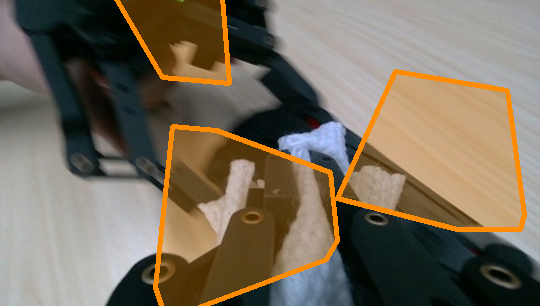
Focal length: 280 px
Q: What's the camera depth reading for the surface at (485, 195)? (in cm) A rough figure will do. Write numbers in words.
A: Fifteen centimetres.
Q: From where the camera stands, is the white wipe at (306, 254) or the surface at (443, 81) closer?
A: The white wipe at (306, 254).
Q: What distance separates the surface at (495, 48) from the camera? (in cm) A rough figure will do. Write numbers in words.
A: Twenty-two centimetres.
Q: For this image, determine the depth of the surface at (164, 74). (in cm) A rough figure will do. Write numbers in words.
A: Seventeen centimetres.
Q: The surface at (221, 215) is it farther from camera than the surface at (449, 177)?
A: No.
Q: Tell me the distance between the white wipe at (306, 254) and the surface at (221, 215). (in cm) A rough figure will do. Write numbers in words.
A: Four centimetres.
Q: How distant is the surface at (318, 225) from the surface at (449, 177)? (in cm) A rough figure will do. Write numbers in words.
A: Twelve centimetres.
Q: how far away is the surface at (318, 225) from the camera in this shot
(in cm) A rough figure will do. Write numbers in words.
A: Seven centimetres.
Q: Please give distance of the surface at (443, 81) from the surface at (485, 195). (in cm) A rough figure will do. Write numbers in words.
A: Nine centimetres.
